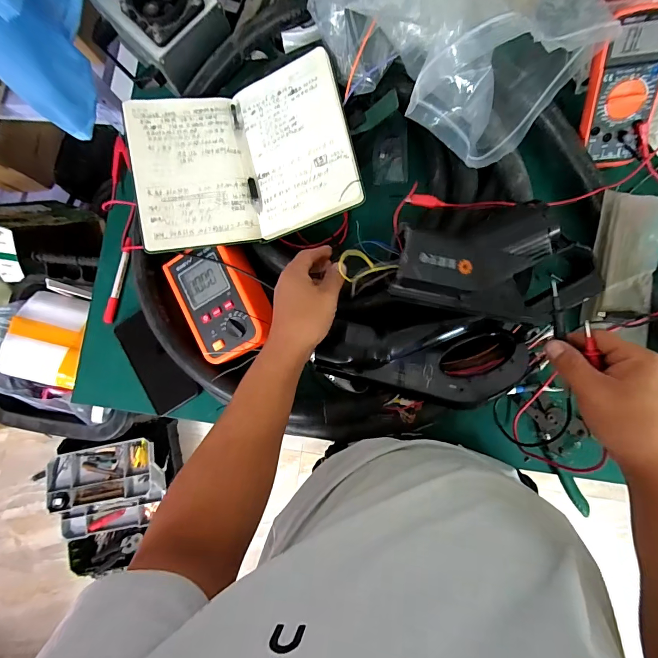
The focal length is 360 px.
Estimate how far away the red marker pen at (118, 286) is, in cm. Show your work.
Edge pixels: (131, 238), (107, 324)
Actual size parallel to the image plane ≈ 14.3 cm
Size in pixels = √((131 − 107)² + (324 − 238)²) = 89 px
Distance from the camera = focal length × actual size ÷ size in pixels = 360 × 14.3 ÷ 89 = 57.8 cm
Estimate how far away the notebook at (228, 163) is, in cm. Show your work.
Edge pixels: (135, 191), (348, 131)
Actual size parallel to the image plane ≈ 28.5 cm
Size in pixels = √((348 − 135)² + (191 − 131)²) = 221 px
Distance from the camera = focal length × actual size ÷ size in pixels = 360 × 28.5 ÷ 221 = 46.4 cm
